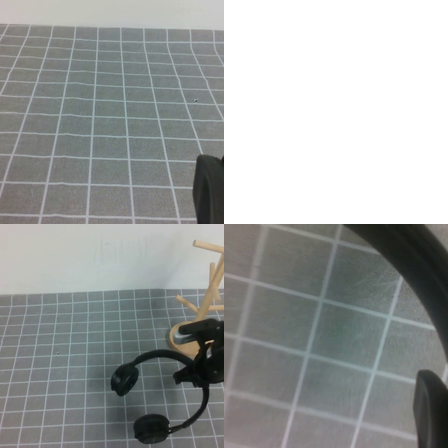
Query: Say the depth of the spot at pixel column 321, row 345.
A: 2.4 cm
B: 4.9 cm
C: 19.4 cm
D: 9.7 cm
Result: C
Query: Between the spot at pixel column 268, row 290 and the spot at pixel column 401, row 400, how far is it?
A: 11.9 cm
B: 8.1 cm
Result: A
Query: Estimate depth: the spot at pixel column 250, row 329.
A: 19.4 cm
B: 27.5 cm
Result: A
Query: In this picture, how far from the camera is the spot at pixel column 268, row 290?
A: 10.9 cm
B: 19.2 cm
Result: B
Query: Find the distance between the spot at pixel column 334, row 344 and the spot at pixel column 252, row 431.
A: 36.8 cm
B: 8.6 cm
C: 17.8 cm
D: 4.2 cm
Result: B
Query: Measure how far the spot at pixel column 321, row 345 and the spot at pixel column 390, row 328 are from each other.
A: 9.2 cm
B: 4.9 cm
C: 2.6 cm
D: 1.4 cm
Result: B
